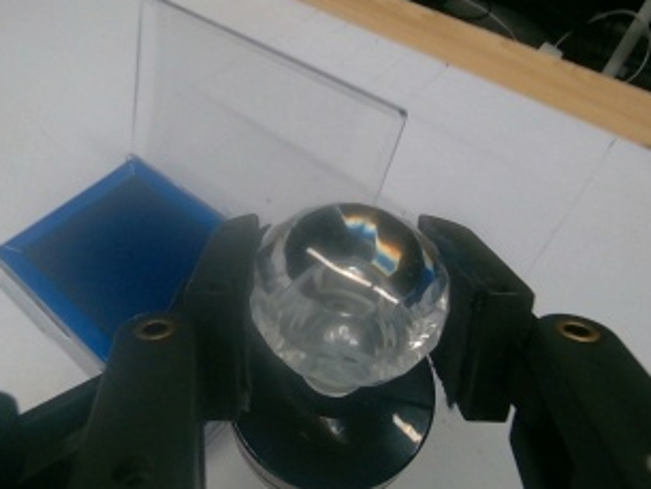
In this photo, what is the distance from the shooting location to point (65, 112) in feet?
0.957

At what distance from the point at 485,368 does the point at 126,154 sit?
0.252 m

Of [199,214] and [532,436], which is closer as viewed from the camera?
[532,436]

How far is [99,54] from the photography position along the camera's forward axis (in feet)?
1.091

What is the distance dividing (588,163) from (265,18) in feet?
0.855

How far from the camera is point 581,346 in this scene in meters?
0.068

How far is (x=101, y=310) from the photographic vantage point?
0.633 feet

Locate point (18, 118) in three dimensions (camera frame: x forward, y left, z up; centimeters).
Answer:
(28.6, 19.8, 8.1)

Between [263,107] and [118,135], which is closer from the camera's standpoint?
[263,107]

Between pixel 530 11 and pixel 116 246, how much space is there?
189.1 centimetres

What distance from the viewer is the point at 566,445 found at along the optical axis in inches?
2.29

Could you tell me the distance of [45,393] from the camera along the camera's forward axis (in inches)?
7.29

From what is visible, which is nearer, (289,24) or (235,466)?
(235,466)

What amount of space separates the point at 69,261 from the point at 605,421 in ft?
0.703

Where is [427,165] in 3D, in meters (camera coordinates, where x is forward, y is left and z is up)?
(0.277, -0.060, 0.047)

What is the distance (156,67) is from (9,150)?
0.410 feet

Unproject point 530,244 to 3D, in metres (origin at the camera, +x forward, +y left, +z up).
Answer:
(0.245, -0.105, 0.000)

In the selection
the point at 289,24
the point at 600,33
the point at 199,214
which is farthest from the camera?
the point at 600,33

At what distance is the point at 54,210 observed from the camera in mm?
223

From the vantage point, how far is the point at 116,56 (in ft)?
1.090

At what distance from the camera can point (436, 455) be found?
0.180 metres

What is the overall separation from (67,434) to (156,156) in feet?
0.708

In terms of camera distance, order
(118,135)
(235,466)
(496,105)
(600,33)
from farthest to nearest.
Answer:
(600,33)
(496,105)
(118,135)
(235,466)
